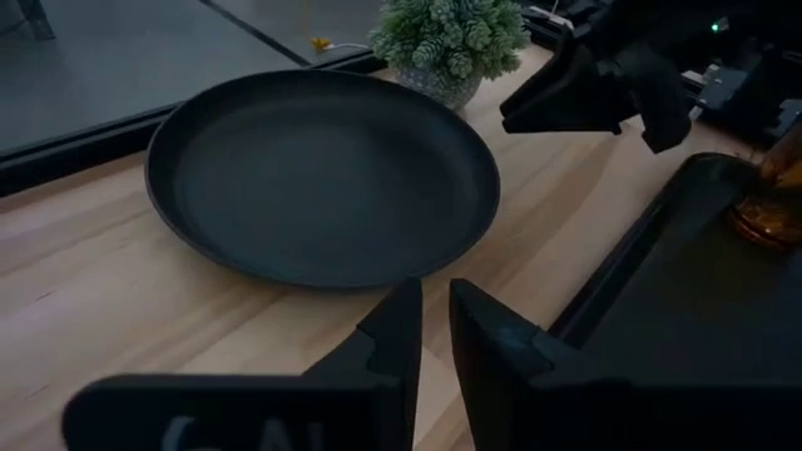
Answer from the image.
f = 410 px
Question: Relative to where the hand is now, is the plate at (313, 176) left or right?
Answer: Hmm, left.

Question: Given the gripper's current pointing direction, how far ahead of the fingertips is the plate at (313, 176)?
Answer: 207mm or so.

